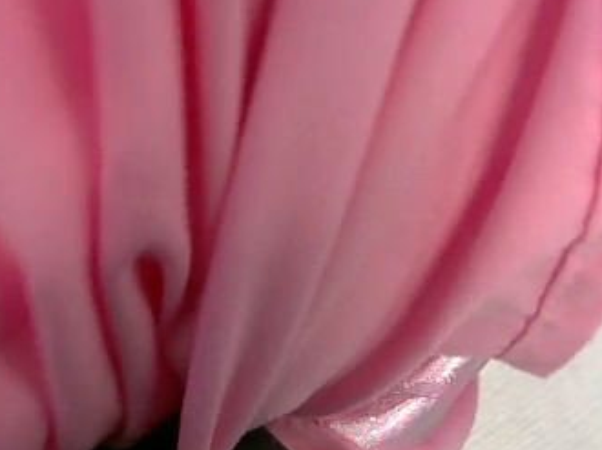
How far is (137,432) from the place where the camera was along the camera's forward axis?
95 mm

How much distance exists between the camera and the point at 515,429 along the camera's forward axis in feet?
0.956

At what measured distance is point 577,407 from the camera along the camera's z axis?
0.296 m

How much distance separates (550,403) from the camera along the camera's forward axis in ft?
0.960
